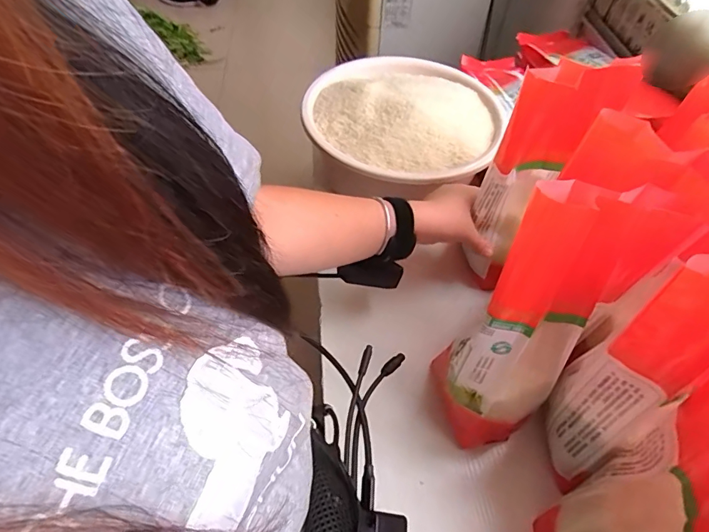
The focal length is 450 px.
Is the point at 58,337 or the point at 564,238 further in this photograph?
the point at 564,238

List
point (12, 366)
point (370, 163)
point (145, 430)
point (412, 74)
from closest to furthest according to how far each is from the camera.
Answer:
1. point (12, 366)
2. point (145, 430)
3. point (370, 163)
4. point (412, 74)

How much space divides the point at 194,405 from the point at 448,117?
0.52 meters

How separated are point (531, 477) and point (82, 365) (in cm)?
43.2

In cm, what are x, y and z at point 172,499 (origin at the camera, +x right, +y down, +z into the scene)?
(-6.1, 7.9, 15.5)

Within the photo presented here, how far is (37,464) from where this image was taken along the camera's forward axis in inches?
5.00

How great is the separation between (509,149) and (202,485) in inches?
15.19

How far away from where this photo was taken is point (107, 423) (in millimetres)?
145

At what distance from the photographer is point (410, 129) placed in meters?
0.56

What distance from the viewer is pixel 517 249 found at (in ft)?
1.03

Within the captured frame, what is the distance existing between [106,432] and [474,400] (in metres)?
0.32

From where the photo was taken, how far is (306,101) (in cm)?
60.0

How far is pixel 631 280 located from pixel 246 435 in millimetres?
318

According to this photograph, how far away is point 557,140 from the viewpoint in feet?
1.42

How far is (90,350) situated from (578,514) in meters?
0.37

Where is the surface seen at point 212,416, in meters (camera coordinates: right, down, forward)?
(-0.054, 0.057, 0.174)

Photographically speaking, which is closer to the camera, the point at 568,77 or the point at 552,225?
the point at 552,225

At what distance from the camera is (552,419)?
0.42 meters

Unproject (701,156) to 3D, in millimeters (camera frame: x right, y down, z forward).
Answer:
(247, -78, 314)

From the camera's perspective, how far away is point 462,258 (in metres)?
0.58

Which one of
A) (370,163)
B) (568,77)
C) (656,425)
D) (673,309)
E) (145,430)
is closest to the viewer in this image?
(145,430)

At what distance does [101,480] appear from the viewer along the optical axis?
13.9 cm

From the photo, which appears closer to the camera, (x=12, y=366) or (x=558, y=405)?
(x=12, y=366)
